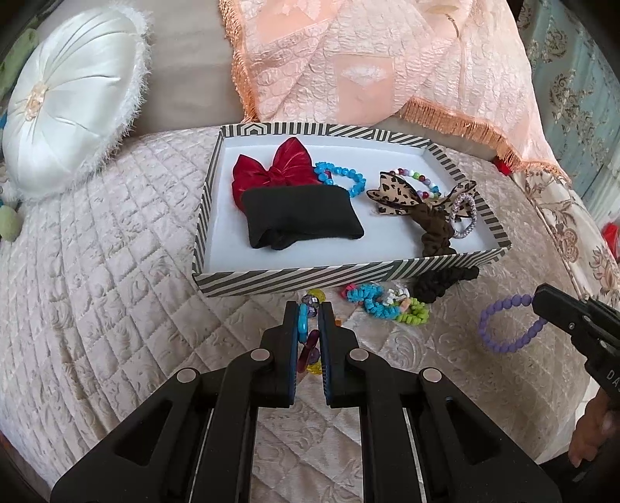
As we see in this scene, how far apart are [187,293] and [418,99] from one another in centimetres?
46.4

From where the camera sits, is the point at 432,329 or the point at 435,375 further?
the point at 432,329

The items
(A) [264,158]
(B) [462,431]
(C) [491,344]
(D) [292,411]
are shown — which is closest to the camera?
(B) [462,431]

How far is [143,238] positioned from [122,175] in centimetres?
15.2

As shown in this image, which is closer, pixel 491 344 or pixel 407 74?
pixel 491 344

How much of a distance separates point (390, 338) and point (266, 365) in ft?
0.421

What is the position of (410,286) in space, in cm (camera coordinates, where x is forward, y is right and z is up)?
(20.4, 9.6, -3.0)

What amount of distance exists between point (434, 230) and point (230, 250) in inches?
7.68

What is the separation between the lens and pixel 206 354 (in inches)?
5.92

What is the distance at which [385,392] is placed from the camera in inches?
2.39

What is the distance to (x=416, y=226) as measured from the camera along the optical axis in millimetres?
248

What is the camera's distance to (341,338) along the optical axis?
9.1cm

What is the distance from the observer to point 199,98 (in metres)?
0.348

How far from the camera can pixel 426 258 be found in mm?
176

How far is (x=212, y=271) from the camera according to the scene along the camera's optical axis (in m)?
0.188

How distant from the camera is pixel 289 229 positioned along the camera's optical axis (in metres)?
0.191

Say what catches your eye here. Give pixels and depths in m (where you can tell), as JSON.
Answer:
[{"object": "white round cushion", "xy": [74, 101]}, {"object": "brown scrunchie", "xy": [434, 232], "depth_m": 0.212}, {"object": "striped box lid", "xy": [329, 272], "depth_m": 0.167}, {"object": "black cloth", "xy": [302, 216], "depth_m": 0.194}, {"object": "rainbow bead bracelet", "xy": [306, 329]}, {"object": "purple bead bracelet", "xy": [503, 329]}]

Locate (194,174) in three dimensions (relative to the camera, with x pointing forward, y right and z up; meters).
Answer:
(0.270, -0.144, 0.101)
